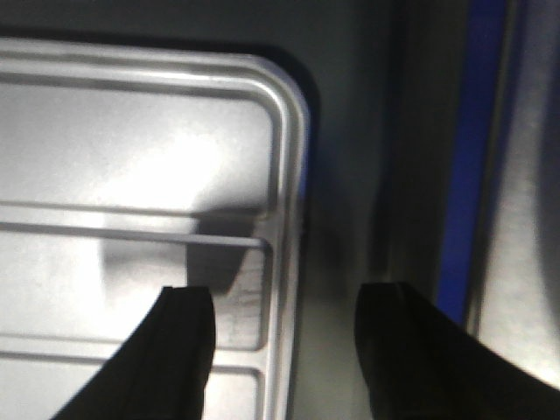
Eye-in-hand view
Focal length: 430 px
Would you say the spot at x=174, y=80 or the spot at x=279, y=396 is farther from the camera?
The spot at x=279, y=396

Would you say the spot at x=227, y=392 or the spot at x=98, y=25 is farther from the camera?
The spot at x=227, y=392

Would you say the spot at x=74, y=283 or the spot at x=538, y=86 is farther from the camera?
The spot at x=74, y=283

